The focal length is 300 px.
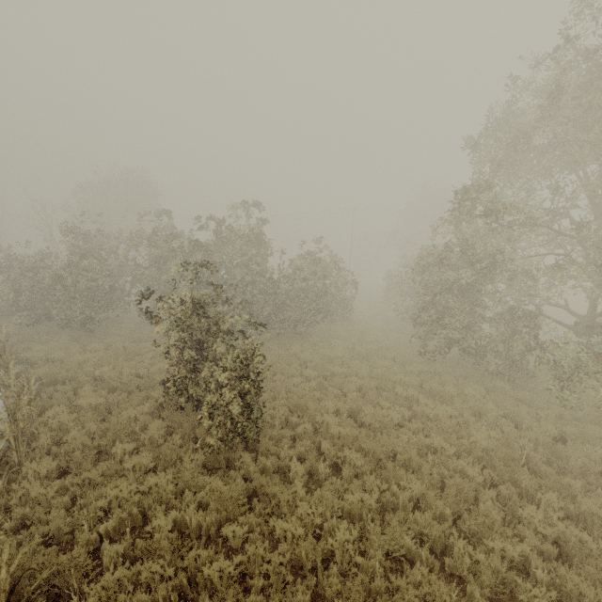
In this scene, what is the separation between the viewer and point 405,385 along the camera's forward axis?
37.0ft

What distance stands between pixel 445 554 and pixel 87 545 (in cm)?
604

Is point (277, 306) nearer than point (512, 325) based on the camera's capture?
No

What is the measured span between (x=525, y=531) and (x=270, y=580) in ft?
15.1

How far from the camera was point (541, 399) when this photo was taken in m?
10.8

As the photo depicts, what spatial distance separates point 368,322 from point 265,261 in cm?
940

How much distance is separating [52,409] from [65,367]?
415 cm

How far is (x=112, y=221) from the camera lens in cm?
2828

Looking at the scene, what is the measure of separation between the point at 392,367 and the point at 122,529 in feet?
35.8

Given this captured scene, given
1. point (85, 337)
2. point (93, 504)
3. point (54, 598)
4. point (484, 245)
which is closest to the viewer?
point (54, 598)

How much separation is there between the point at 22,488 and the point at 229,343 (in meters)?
4.72

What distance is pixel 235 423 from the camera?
6.69 meters

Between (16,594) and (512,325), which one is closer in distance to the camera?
(16,594)

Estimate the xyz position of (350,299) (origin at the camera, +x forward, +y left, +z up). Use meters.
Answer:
(20.55, -3.37, 0.10)

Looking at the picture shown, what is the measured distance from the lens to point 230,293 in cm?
1294

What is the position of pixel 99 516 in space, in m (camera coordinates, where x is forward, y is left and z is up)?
(5.53, 3.71, -3.96)

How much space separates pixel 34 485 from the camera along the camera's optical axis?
18.9 ft

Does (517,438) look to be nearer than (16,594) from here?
No

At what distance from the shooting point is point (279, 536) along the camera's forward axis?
4965 mm

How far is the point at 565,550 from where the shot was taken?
5.12 m

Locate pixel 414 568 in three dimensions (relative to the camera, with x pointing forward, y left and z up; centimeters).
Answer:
(459, -173, -408)

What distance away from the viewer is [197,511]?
586cm

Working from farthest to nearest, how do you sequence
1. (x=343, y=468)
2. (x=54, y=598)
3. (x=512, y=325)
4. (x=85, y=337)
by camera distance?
(x=85, y=337)
(x=512, y=325)
(x=343, y=468)
(x=54, y=598)
